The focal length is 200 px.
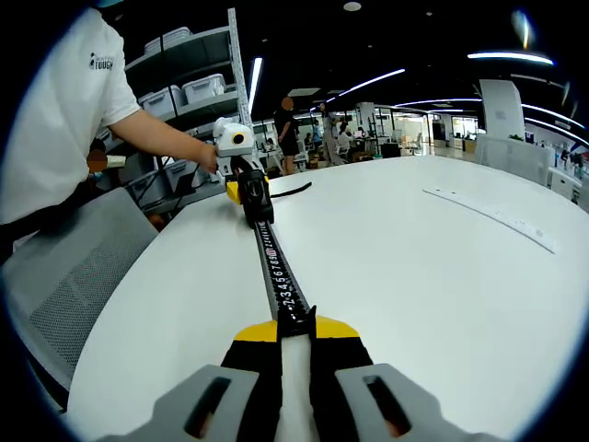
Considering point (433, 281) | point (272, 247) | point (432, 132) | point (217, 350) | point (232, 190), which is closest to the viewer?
point (217, 350)

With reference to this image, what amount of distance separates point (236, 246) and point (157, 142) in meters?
0.353

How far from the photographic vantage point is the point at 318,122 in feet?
17.421

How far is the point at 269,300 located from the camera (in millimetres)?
149

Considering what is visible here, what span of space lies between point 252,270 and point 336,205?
0.190 m

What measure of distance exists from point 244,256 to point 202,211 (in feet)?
1.077

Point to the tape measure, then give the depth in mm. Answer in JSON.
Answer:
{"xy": [256, 205], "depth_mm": 284}

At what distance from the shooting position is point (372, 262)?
17.3 cm

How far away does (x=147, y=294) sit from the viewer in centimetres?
17.5

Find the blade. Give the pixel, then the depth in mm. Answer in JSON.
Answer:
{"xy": [277, 271], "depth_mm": 169}

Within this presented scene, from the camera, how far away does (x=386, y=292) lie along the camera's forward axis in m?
0.136

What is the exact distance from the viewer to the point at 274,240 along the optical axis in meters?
0.227

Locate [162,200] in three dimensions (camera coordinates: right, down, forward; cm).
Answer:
(-95.9, -19.1, 113.2)

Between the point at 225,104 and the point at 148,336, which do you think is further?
the point at 225,104

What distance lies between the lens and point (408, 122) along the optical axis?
457.9cm

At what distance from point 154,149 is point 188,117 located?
0.857 m

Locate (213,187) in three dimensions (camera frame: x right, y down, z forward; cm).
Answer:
(-50.6, -24.0, 108.5)

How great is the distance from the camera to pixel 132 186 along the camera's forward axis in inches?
43.09

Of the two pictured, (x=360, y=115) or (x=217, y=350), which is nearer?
(x=217, y=350)
